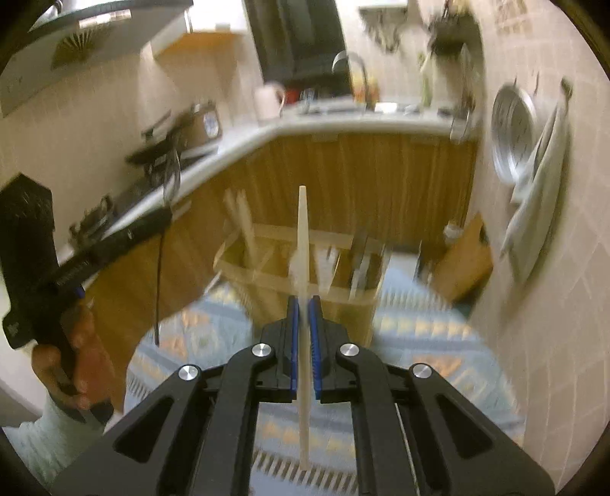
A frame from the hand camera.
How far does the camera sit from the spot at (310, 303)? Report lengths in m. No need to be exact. about 0.11m
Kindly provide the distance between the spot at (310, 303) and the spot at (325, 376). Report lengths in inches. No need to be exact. about 2in
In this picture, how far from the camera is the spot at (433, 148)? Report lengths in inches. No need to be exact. about 36in
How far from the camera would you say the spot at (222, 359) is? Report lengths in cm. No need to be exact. about 31cm
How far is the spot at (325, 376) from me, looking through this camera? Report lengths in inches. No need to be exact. about 3in
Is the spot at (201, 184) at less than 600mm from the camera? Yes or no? no
